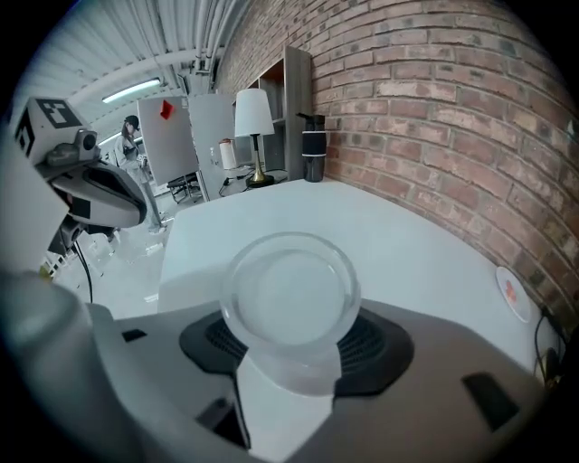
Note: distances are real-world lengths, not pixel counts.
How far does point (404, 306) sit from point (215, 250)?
312mm

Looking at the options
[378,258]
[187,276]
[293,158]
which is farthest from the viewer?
[293,158]

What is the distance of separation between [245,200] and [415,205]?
0.51 metres

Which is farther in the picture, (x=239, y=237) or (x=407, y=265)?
(x=239, y=237)

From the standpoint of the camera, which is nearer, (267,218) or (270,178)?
(267,218)

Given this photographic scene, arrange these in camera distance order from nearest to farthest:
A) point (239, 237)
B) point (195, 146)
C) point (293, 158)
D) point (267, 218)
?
point (239, 237) → point (267, 218) → point (293, 158) → point (195, 146)

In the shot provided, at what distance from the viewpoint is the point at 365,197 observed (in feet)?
1.34

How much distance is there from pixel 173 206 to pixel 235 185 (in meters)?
2.50

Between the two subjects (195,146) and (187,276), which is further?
(195,146)

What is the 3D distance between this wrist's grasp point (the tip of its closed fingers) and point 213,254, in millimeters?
178

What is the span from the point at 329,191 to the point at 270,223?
26.0 centimetres

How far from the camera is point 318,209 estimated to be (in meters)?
0.35

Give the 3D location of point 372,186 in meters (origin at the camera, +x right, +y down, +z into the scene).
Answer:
(0.280, -0.155, 0.423)

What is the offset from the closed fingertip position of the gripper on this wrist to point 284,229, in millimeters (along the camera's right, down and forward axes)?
(-7, -57, 173)

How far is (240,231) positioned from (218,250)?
6.0 cm

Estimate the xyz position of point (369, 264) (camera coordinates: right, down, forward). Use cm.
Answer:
(12.5, 5.3, 19.9)

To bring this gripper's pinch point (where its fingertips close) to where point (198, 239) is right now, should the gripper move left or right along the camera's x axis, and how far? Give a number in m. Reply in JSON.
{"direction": "left", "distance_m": 0.190}

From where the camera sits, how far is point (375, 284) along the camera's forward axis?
17.1 centimetres

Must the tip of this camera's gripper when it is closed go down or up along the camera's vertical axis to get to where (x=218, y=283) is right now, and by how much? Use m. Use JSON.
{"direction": "down", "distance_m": 0.022}

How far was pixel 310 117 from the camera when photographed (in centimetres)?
39.1

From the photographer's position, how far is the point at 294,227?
28.4 cm

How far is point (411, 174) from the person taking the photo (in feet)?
0.98

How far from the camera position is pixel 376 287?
16.7cm

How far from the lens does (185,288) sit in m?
0.17

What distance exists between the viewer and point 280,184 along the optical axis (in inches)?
20.03

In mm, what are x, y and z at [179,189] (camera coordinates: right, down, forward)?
(-2242, -839, 2234)

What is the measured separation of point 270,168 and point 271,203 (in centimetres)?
51.1
